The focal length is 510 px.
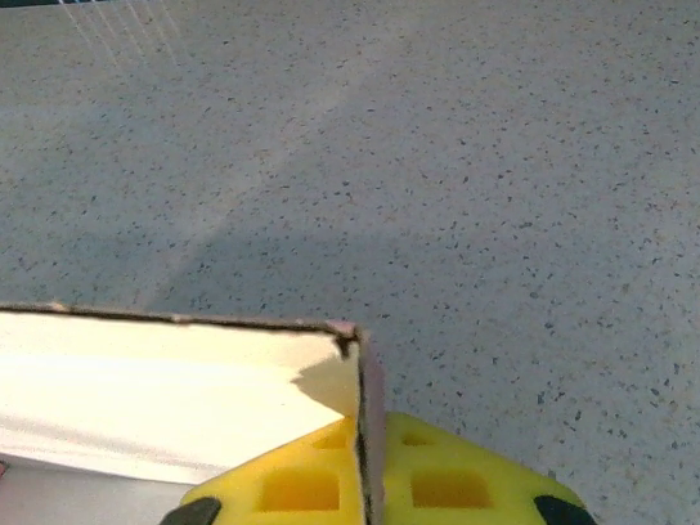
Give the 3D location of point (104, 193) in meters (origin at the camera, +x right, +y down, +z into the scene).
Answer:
(-0.163, -0.046, 0.340)

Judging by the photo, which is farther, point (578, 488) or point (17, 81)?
point (17, 81)

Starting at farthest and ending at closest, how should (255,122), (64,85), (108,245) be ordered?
(64,85) > (255,122) > (108,245)

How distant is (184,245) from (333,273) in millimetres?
95

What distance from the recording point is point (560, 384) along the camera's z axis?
0.716ft

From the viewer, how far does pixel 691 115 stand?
0.976ft

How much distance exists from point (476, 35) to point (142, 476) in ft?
1.19

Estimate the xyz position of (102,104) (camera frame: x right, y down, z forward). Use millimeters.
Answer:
(-196, -125, 402)

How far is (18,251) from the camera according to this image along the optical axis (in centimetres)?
32.0

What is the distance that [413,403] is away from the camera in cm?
22.4

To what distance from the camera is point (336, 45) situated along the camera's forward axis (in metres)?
0.40

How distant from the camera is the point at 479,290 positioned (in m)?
0.25

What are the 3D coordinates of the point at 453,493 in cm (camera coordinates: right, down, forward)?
(1.5, 3.3, 7.1)

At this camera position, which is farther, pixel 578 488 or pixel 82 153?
pixel 82 153

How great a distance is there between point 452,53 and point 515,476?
0.36 m

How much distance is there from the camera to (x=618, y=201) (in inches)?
10.60

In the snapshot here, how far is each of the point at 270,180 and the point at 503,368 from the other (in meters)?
0.18

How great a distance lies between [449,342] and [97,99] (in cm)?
34.6

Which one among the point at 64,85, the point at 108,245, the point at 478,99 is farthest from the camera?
the point at 64,85

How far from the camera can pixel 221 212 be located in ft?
1.02

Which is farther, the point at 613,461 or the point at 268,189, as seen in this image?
the point at 268,189

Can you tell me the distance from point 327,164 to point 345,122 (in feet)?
0.13

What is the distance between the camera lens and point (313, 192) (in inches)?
12.19
